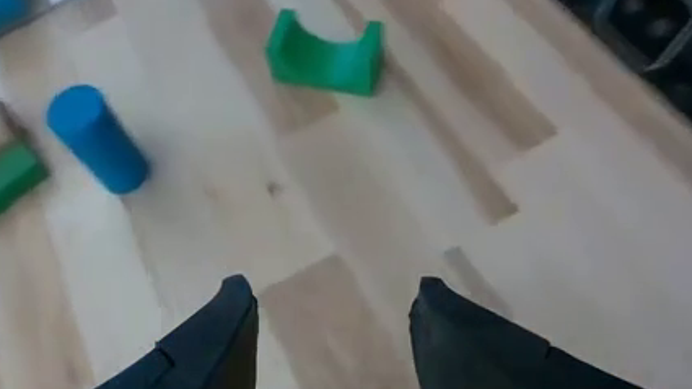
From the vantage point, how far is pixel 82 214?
0.278 metres

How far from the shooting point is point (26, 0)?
0.347 m

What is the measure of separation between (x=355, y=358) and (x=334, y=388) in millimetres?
16

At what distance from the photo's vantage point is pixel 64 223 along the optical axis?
0.905 feet

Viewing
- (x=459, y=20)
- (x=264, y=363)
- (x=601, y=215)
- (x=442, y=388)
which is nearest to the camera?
(x=442, y=388)

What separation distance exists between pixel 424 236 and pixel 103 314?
0.165 meters

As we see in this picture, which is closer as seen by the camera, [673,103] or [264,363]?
[264,363]

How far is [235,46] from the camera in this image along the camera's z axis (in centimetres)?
32.6

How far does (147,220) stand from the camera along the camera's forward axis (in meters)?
0.274

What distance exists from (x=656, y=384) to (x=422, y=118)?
162 millimetres

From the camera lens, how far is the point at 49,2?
0.355 m

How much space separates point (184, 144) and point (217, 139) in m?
0.019

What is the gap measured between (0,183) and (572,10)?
33.9cm

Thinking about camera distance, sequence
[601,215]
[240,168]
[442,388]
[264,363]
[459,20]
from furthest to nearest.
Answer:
[459,20] > [240,168] > [601,215] > [264,363] > [442,388]

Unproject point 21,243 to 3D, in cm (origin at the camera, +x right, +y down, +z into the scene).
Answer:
(-18.0, 2.7, 27.2)

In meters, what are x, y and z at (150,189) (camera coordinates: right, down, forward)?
(-0.109, -0.003, 0.283)

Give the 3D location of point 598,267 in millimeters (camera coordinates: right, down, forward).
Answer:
(113, 34, 253)

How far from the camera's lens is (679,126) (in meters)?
0.284

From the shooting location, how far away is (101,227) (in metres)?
0.274

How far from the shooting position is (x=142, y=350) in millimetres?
243

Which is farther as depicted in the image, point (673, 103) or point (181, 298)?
point (673, 103)

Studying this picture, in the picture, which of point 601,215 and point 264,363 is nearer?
point 264,363

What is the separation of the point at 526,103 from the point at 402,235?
101 millimetres
